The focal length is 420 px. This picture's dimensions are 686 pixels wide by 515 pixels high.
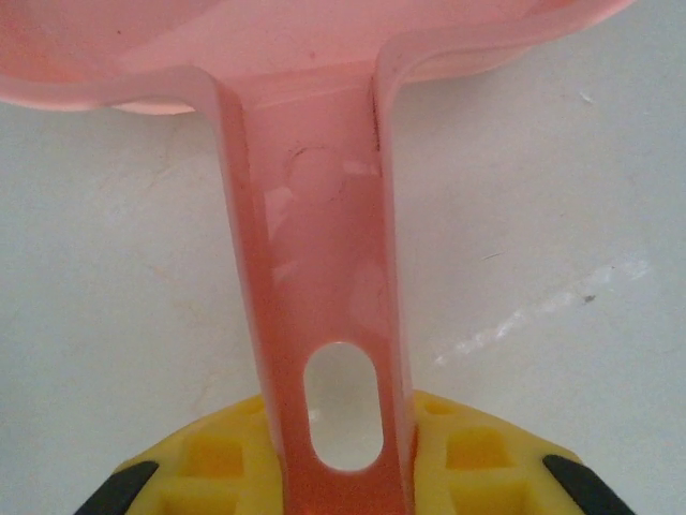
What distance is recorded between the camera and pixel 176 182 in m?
0.10

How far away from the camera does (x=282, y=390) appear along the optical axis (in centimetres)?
7.7

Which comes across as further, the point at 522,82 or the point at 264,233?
the point at 522,82

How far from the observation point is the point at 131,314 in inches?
4.24

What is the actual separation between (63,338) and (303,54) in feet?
0.31

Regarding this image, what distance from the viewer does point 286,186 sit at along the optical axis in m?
0.07

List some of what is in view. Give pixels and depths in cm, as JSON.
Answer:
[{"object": "pink dustpan", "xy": [311, 247], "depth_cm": 7.6}]

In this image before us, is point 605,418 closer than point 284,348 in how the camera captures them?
No

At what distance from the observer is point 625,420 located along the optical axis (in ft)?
0.38

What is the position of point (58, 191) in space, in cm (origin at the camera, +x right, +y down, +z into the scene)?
(-7.0, -1.6, 10.3)

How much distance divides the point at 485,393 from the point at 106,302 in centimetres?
10.2

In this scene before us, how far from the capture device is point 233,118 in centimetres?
6.8

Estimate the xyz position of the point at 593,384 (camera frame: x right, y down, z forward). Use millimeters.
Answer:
(68, 35, 114)

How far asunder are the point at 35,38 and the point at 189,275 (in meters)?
0.06

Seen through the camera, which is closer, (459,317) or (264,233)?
(264,233)

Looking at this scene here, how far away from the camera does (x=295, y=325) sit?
7.9 cm

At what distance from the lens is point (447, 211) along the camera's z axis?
106 mm

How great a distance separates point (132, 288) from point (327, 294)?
2.30 inches
